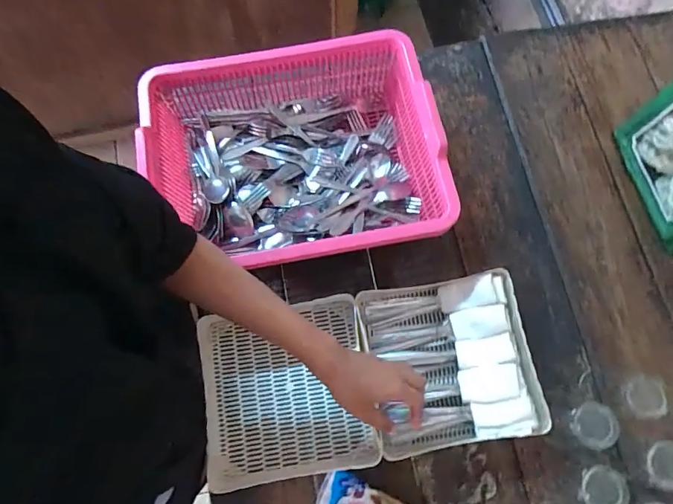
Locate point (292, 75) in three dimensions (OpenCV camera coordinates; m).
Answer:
(-0.066, -0.264, 0.639)

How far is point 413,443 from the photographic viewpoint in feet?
1.84

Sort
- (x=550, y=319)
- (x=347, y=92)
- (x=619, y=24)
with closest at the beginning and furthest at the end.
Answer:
(x=550, y=319)
(x=347, y=92)
(x=619, y=24)

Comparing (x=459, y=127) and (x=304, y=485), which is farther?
(x=459, y=127)

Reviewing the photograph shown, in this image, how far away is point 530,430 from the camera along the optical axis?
0.52 meters

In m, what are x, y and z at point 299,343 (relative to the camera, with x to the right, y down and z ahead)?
(-0.038, 0.093, 0.438)

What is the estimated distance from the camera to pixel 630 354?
0.59m

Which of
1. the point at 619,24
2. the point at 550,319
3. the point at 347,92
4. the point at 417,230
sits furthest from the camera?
the point at 619,24

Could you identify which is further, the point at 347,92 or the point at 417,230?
the point at 347,92

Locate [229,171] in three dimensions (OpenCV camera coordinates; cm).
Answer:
(-16.0, -12.1, 64.1)

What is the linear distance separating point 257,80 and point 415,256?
1.167 ft

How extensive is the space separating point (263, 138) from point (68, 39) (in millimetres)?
689

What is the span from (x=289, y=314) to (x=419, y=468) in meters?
0.31

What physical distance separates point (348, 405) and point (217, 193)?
34.4 centimetres

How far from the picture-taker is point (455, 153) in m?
0.71

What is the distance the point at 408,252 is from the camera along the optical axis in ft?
2.16

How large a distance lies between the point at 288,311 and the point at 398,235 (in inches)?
6.92

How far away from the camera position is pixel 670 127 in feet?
1.99

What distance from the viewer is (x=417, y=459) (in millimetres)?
575

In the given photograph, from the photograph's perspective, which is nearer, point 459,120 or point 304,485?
point 304,485

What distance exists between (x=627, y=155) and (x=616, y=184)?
47 mm

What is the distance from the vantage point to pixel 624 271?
0.63 meters

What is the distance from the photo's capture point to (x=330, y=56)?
0.62 metres
